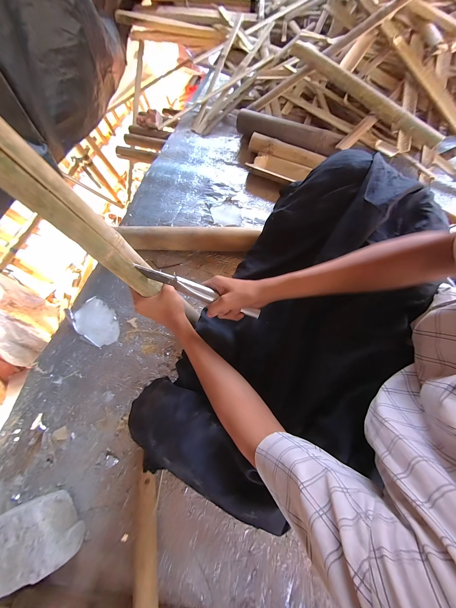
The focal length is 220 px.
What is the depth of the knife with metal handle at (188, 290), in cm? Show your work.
Opposite edges: (135, 264), (257, 318)
Real size ≈ 26.4 cm
Size in the image = √((257 - 135)² + (318 - 264)²) = 133 px
Distance from the camera = focal length × real size / size in the image = 220 × 26.4 / 133 = 43.7 cm
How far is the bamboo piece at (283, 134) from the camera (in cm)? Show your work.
Opposite edges: (236, 120), (336, 145)
Real size ≈ 35.5 cm
Size in the image = √((336 - 236)² + (145 - 120)²) = 103 px
Distance from the camera = focal length × real size / size in the image = 220 × 35.5 / 103 = 75.8 cm
